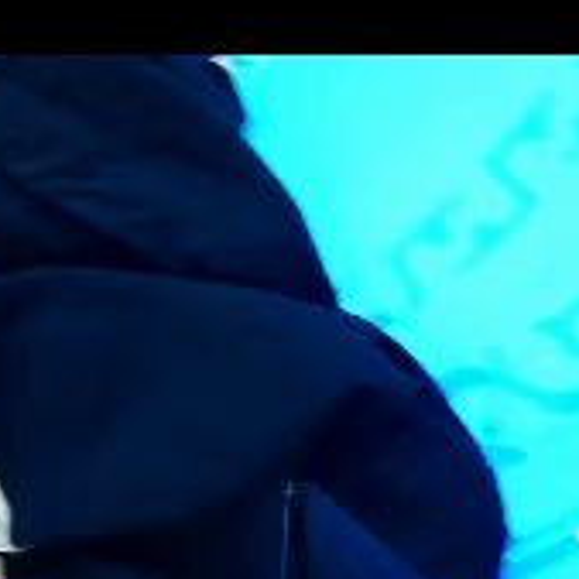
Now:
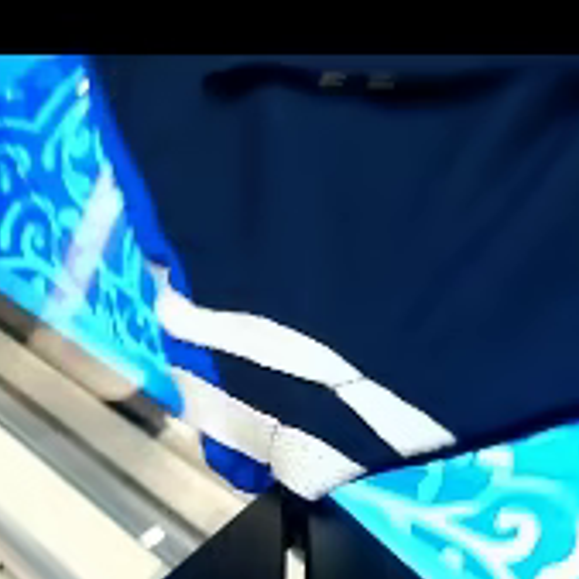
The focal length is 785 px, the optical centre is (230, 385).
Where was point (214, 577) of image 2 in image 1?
on the gripper
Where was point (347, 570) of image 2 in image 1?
on the gripper
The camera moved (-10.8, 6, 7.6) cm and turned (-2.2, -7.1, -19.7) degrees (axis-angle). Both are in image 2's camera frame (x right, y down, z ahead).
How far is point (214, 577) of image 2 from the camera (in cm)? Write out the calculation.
In image 1: it moves with the camera, so can't triangulate
Depth by eye ≈ 11.7 cm
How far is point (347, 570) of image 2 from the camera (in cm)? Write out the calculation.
In image 1: it moves with the camera, so can't triangulate
Depth by eye ≈ 12.1 cm
